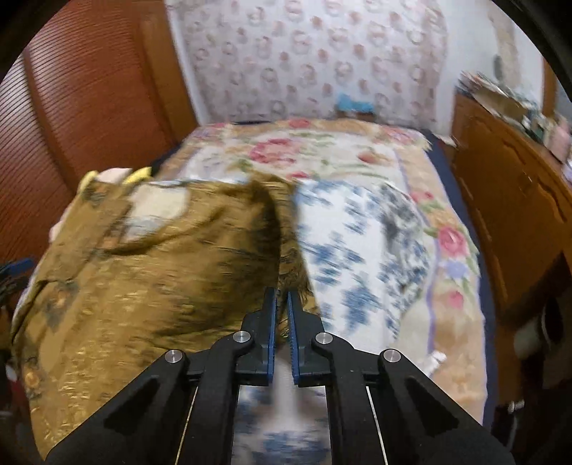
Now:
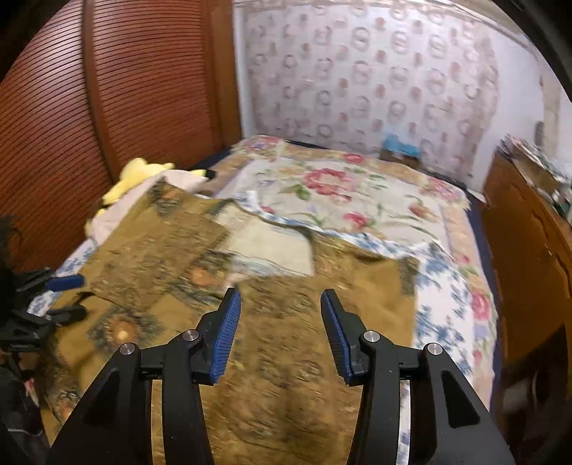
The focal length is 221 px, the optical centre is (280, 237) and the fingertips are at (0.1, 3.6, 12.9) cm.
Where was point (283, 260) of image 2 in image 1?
[163, 212]
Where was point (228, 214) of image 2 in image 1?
[138, 191]
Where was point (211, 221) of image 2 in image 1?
[124, 200]
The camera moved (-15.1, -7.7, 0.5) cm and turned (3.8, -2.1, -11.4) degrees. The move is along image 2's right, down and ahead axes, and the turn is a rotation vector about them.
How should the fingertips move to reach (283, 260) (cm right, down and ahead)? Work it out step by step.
Same point in image 1: (163, 212)
Lens distortion: too large to triangulate
Depth by eye ≈ 28.1 cm
Right of the camera = (x - centre x) · depth / focal length = (283 - 280) · 28.1 / 221 = 0.4 cm
Down from the camera = (y - centre y) · depth / focal length = (260 - 237) · 28.1 / 221 = 2.9 cm
From the fingertips = (right, down, depth) - fingertips = (0.4, 2.9, 28.1) - (0.1, 3.6, 12.9) = (0.3, -0.7, 15.2) cm
Between the fingers? no
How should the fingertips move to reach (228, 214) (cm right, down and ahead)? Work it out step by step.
Same point in image 1: (138, 191)
Lens distortion: too large to triangulate
Depth by eye ≈ 36.5 cm
Right of the camera ≈ -8.8 cm
Down from the camera ≈ -3.9 cm
From the fingertips = (right, down, depth) - fingertips = (-8.8, -3.9, 36.5) - (0.1, 3.6, 12.9) = (-8.9, -7.5, 23.6) cm
Between the fingers? no
